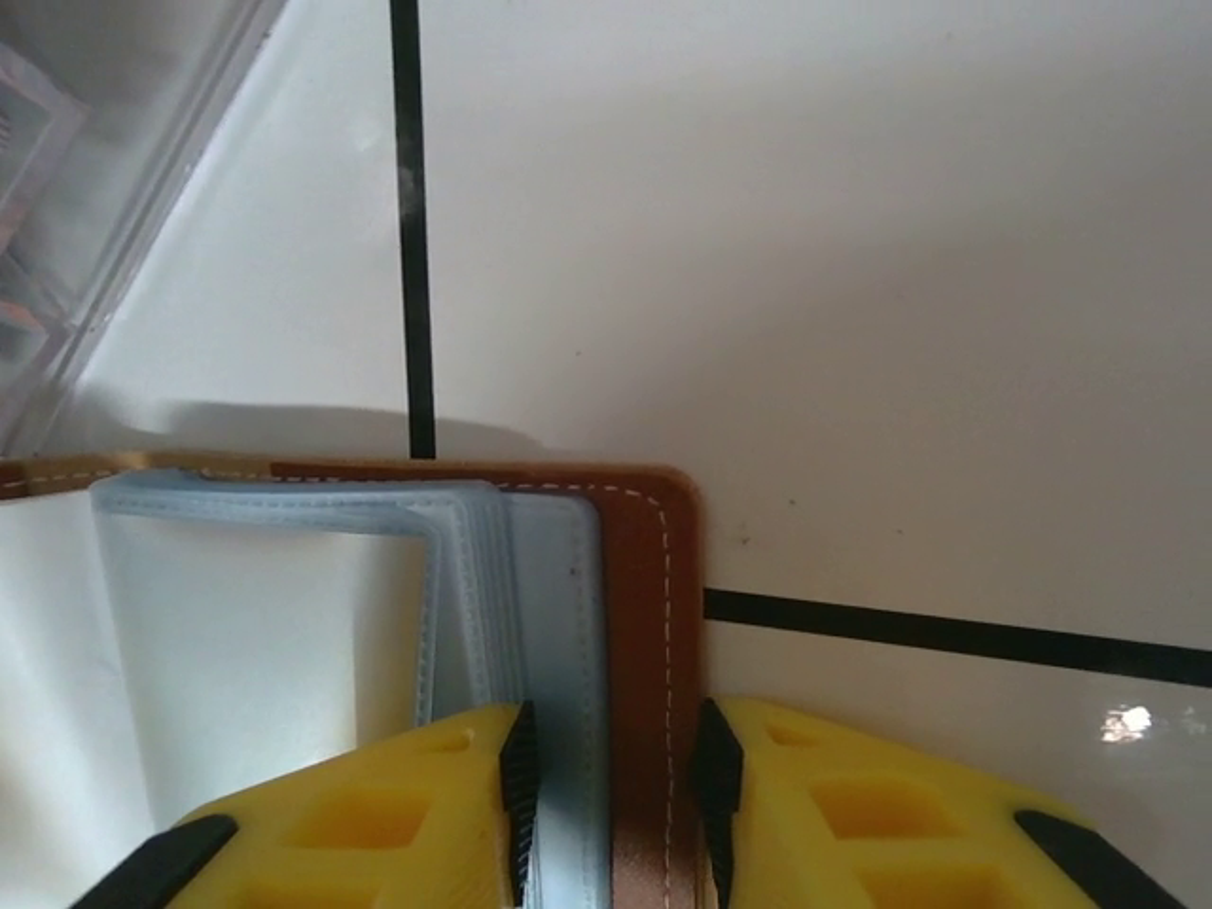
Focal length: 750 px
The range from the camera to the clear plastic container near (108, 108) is 3.9 inches.
